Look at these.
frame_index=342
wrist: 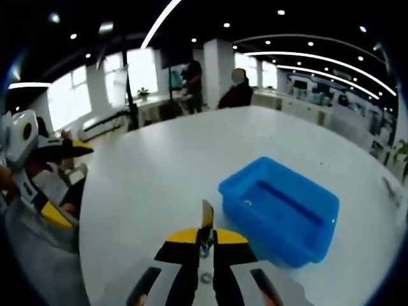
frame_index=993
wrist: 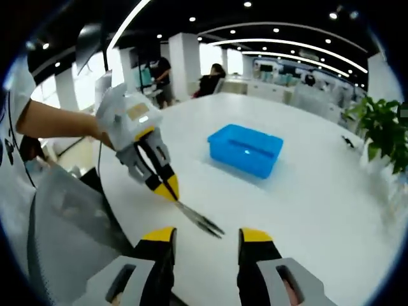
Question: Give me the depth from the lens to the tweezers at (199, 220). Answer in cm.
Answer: 21.7

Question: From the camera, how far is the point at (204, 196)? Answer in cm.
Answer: 26.0

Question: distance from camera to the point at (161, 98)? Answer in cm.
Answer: 230.5

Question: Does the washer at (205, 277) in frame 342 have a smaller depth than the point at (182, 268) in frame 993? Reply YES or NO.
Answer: YES

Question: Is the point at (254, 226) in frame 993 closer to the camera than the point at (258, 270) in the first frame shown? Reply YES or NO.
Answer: NO

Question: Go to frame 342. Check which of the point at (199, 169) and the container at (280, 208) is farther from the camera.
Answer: point at (199, 169)

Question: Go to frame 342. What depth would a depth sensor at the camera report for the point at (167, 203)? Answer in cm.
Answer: 22.7

